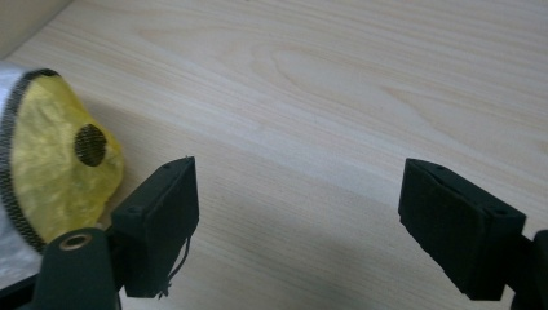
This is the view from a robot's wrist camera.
Please tell me the depth of the wrapper at <44, 160> as seen from the camera.
1) 9.3 centimeters 2) 4.5 centimeters 3) 19.1 centimeters
1
What's the front-to-back distance from the point at <204, 282> to the point at <247, 119>, relative to the camera?
1) 3.6 centimeters 2) 5.1 centimeters 3) 2.6 centimeters 4) 1.8 centimeters
1
What's the depth to the point at <217, 291>?
1) 6.0 centimeters 2) 11.6 centimeters 3) 3.1 centimeters
2
Give the depth of the point at <357, 297> relative to the camera.
1) 3.0 centimeters 2) 11.7 centimeters 3) 5.9 centimeters 4) 23.2 centimeters
2
